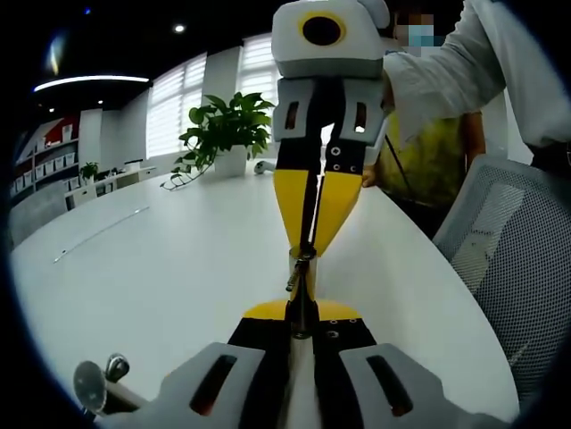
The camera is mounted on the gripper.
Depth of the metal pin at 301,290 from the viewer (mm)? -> about 91 millimeters
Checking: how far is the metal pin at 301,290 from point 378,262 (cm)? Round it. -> about 13 centimeters
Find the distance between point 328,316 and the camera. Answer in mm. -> about 85 millimeters
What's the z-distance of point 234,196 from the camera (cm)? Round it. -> about 43 centimeters
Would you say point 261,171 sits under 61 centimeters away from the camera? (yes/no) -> no
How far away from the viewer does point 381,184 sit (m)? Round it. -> about 0.61 meters
